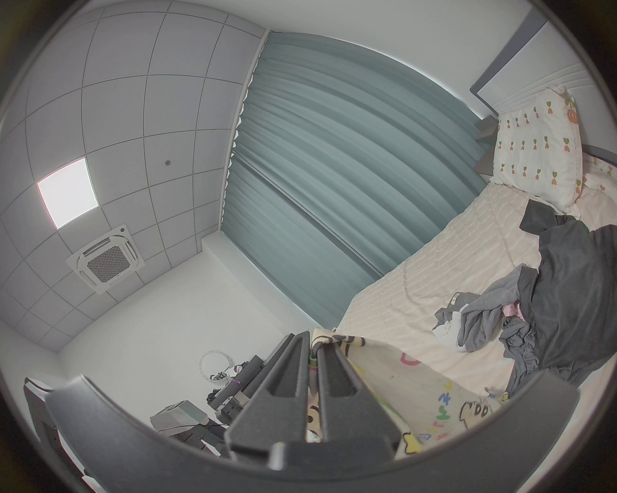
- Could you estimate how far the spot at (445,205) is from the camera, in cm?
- 109.2 cm
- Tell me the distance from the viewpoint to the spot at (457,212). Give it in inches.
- 41.5 in
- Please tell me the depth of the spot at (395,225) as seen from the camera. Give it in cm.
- 141.4 cm
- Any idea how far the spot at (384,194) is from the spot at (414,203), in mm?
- 266 mm
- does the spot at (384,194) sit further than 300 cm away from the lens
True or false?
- false
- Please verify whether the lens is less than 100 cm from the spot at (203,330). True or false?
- false
